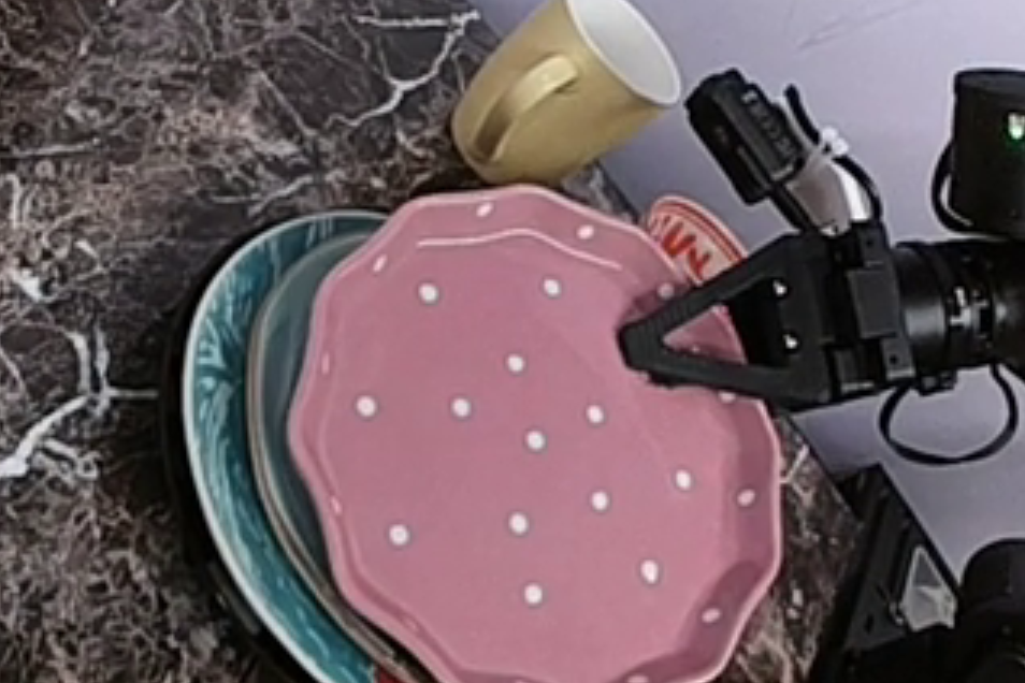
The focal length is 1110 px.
Question: Is the pink plate at (552, 523) or the pale yellow mug wider in reality?
Answer: The pink plate

Question: What 3D move in camera directions (left/right, up/down, forward/back) takes the pink plate at (552, 523) to the position of the pale yellow mug at (588, 72)? Report lengths in cm.
Answer: Right: 3.0 cm, up: 20.2 cm and forward: 11.0 cm

